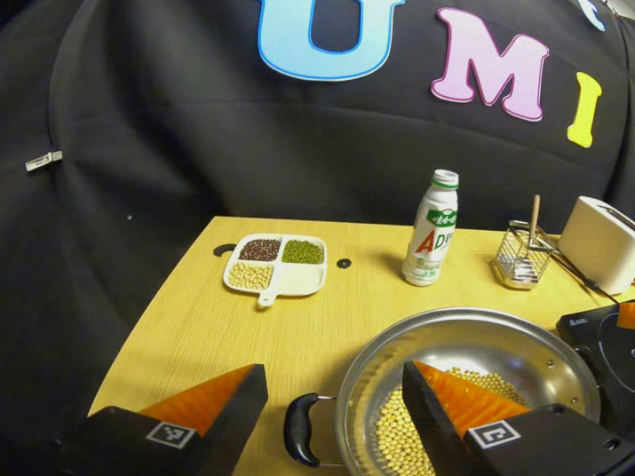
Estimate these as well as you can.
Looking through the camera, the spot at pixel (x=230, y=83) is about 489 millimeters away.
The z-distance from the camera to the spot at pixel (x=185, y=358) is 288 millimeters.
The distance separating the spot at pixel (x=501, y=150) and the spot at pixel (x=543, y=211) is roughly 309 millimeters.
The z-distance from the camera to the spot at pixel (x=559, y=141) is 582 millimeters.
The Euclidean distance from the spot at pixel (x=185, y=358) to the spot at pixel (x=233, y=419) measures 247 millimeters.
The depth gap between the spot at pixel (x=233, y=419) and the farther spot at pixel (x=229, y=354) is 214 millimeters.
